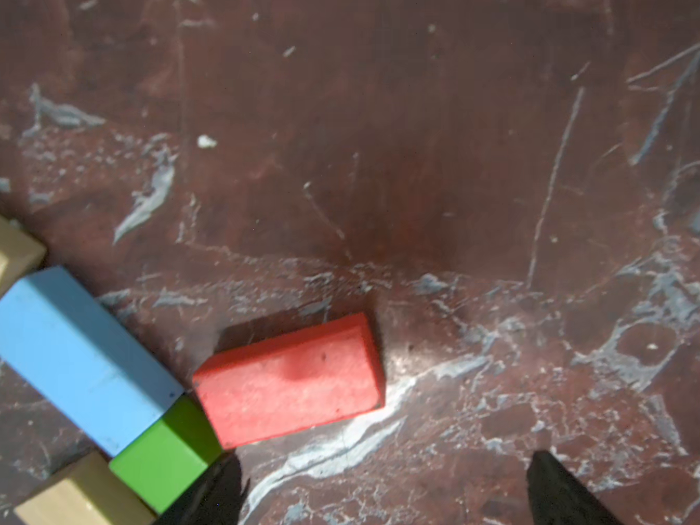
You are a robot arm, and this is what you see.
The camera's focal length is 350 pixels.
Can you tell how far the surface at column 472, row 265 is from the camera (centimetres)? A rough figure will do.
12 cm
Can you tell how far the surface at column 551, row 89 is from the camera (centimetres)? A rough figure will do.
10 cm
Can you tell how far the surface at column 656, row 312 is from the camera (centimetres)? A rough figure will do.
11 cm
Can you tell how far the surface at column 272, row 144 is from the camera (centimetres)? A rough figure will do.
12 cm
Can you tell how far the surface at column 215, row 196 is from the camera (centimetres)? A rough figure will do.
12 cm
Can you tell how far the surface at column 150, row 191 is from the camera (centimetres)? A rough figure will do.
13 cm
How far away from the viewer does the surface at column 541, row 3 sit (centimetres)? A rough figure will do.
10 cm
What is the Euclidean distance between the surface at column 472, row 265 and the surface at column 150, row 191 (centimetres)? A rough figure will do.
11 cm
